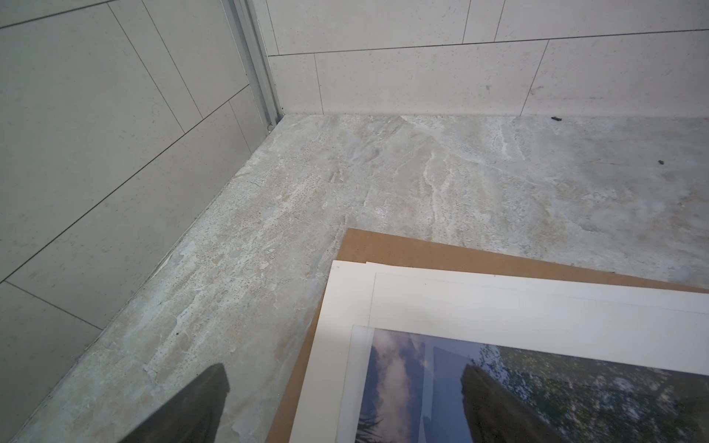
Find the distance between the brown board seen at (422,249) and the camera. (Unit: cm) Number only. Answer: 20.9
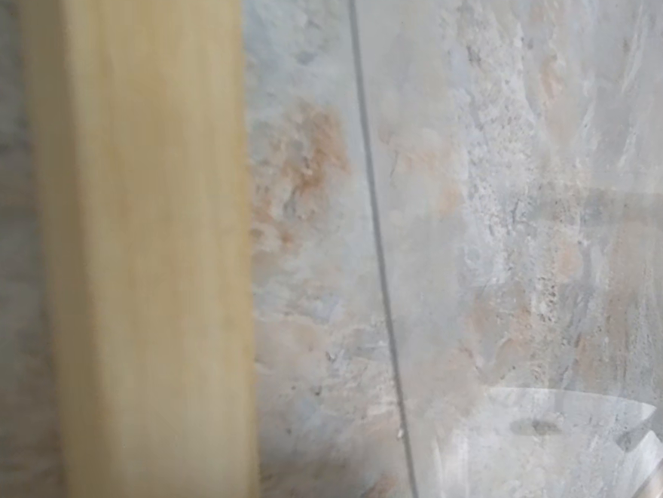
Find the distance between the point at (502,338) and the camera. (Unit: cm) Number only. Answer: 12.5
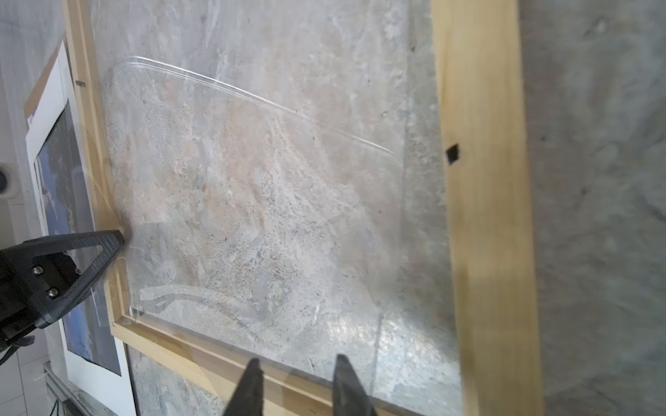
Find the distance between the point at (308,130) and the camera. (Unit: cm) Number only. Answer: 13.0
